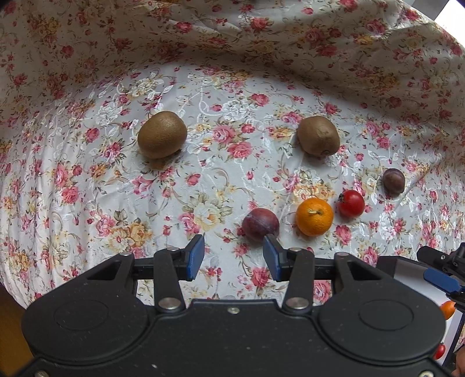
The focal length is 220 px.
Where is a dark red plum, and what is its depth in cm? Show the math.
Location: (259, 223)
Edges: (242, 229), (277, 218)
Apparent span = sqrt((277 - 242)**2 + (229 - 218)**2) = 37 px
Physical span ~ 3.8 cm
Distance = focal length * physical span / apparent span = 220 * 3.8 / 37 = 22.6 cm
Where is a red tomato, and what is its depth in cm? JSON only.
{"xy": [351, 204], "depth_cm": 23.2}
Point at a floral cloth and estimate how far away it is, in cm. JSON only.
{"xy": [221, 96], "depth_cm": 28.3}
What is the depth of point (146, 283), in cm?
21.0
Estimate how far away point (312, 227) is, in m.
0.22
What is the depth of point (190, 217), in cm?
23.5
